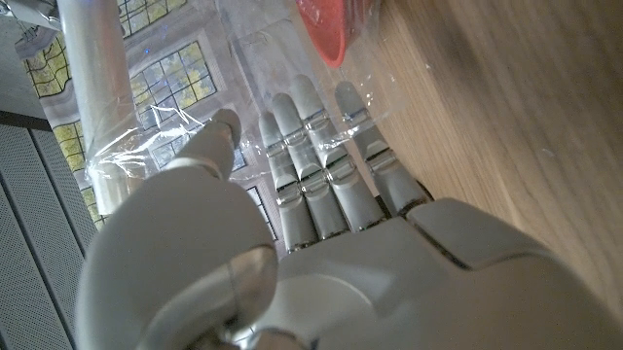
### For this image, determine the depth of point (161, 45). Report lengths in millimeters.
686 millimeters

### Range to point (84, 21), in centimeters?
20.1 centimeters

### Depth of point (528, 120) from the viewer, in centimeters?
12.1 centimeters

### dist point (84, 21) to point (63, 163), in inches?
68.2 inches

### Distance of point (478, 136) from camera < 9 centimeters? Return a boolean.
False

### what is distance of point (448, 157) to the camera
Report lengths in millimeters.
204 millimeters

